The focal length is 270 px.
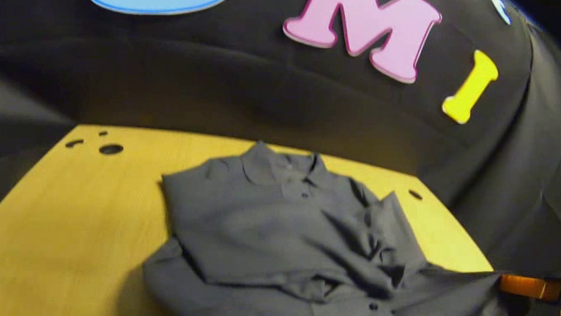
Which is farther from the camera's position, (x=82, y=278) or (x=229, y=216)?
(x=229, y=216)

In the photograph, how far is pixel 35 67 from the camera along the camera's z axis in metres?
0.380

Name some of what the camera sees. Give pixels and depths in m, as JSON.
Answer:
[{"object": "bench", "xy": [53, 260], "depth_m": 0.204}]

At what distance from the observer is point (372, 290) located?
29.7 centimetres

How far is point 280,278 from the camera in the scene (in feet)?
0.888

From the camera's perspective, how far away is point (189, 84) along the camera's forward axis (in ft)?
1.791

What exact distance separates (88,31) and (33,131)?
1.103 feet

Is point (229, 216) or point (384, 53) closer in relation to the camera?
point (229, 216)

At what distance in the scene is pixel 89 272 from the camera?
0.703 ft

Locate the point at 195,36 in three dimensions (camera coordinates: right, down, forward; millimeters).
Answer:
(-145, -284, 462)

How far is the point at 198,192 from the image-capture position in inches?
16.60

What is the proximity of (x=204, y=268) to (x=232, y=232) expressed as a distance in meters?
0.079

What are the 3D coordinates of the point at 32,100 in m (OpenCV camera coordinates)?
(-0.581, -0.218, 0.434)

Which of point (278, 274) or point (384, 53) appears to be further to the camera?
point (384, 53)

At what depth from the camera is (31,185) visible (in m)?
0.310

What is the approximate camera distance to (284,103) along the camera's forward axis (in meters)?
0.621

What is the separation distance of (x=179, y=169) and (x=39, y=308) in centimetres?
38.3

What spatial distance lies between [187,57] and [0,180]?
0.586 metres
